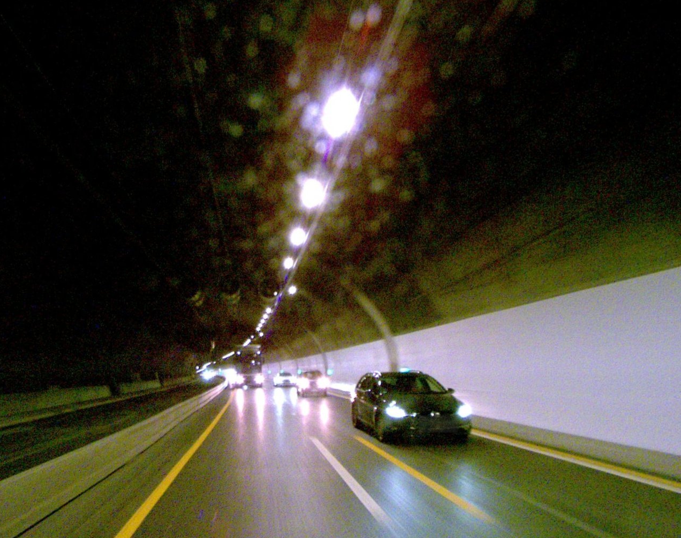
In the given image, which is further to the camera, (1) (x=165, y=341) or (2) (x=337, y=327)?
(1) (x=165, y=341)

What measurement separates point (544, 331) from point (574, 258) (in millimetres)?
2369

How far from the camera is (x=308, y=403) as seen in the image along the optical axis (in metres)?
21.6

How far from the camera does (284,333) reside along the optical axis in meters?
58.5

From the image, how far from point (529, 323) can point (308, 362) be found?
4423 centimetres

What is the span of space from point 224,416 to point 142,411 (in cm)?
485

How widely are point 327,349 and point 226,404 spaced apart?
20.2 meters

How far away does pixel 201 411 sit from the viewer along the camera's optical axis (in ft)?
60.9

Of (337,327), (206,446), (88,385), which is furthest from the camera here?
(337,327)

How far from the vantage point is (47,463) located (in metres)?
8.00

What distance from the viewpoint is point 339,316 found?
103 ft

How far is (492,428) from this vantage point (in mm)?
12218

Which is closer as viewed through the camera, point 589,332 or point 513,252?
point 589,332

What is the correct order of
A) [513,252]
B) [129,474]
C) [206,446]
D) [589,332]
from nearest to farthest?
1. [129,474]
2. [206,446]
3. [589,332]
4. [513,252]

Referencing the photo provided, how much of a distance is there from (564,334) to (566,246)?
7.01 feet

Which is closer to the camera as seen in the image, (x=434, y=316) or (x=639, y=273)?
(x=639, y=273)

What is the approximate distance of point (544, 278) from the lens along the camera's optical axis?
39.1 ft

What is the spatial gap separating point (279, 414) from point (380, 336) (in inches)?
393

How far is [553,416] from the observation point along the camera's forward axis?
1166 cm

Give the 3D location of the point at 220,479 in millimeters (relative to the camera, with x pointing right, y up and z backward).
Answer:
(-1826, -3182, -6857)

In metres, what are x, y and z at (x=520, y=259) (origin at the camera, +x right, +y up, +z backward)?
(3.98, 0.10, -12.32)

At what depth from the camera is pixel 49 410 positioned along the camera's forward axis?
62.0 ft

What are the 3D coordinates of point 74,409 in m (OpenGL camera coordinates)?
(-12.14, -6.18, -19.89)
